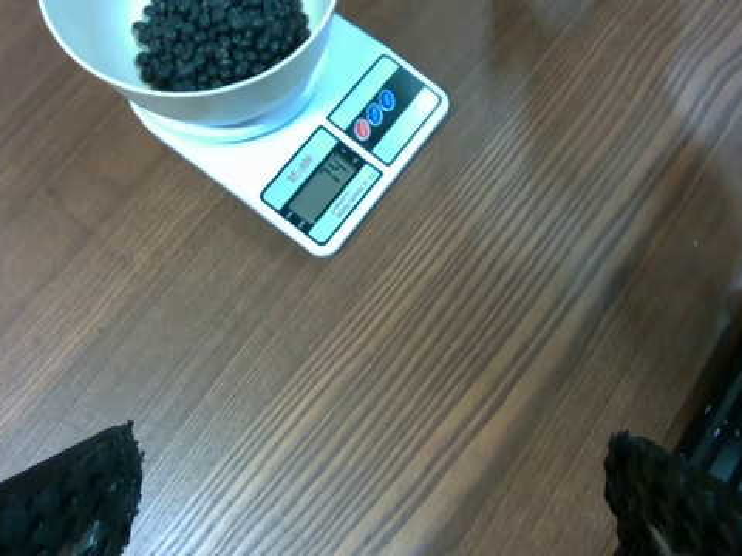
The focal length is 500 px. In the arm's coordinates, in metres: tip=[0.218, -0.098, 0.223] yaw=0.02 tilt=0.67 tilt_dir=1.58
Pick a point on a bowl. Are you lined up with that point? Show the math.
Bowl: pixel (90, 23)
Going straight down, the gripper lands at: (380, 409)
Gap right in the image ~ -0.177 m
Gap up in the image ~ 0.225 m
Image right, in the arm's axes = (cos(yaw), sin(yaw)) = (cos(0.02), sin(0.02)) = (1.000, 0.020)
Image up, in the arm's axes = (-sin(yaw), cos(yaw)) = (-0.020, 1.000)
Move = gap right * image right + gap up * image up = -0.177 * (1.000, 0.020) + 0.225 * (-0.020, 1.000) = (-0.181, 0.221) m
Target = tip + move = (0.218, -0.098) + (-0.181, 0.221) = (0.037, 0.123) m
Length of the move = sqrt((-0.181)**2 + 0.221**2) = 0.286 m
Lined up (within 0.02 m)? 0.286 >= 0.02, so no
